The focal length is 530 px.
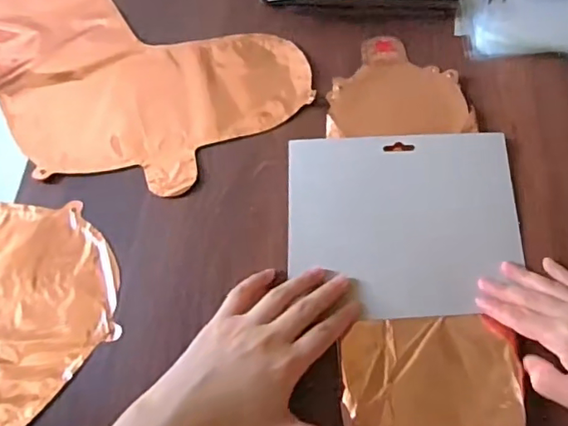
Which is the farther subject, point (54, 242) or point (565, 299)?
point (54, 242)

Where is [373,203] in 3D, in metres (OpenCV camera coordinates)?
(0.080, -0.008, 0.462)

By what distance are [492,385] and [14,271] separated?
15.14 inches

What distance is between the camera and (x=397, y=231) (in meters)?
0.450

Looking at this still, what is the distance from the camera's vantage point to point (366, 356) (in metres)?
0.398

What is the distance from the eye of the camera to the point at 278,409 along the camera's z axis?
0.365 meters

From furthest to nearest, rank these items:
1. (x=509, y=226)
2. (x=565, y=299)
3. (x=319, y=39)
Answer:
(x=319, y=39)
(x=509, y=226)
(x=565, y=299)

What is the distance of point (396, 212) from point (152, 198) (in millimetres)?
207

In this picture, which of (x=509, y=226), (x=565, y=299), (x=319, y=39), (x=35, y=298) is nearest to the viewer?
(x=565, y=299)

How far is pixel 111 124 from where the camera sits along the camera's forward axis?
530 millimetres

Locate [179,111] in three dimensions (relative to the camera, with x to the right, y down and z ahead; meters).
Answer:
(-0.088, -0.092, 0.522)

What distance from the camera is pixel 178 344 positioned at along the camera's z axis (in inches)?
16.78

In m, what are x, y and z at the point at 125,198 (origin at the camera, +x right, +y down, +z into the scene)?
(-0.126, -0.011, 0.491)

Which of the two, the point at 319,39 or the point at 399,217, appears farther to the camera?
the point at 319,39

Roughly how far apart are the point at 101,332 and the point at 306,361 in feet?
0.533

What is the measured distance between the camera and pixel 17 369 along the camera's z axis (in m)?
0.442

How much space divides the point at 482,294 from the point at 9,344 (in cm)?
35.9

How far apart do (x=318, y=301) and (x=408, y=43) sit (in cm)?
28.9

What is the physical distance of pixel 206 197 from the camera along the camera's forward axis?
48.2 cm

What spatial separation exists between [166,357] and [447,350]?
0.688 ft

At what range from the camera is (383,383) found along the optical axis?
38.8cm

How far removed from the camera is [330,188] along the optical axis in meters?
0.469

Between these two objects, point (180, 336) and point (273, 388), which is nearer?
point (273, 388)
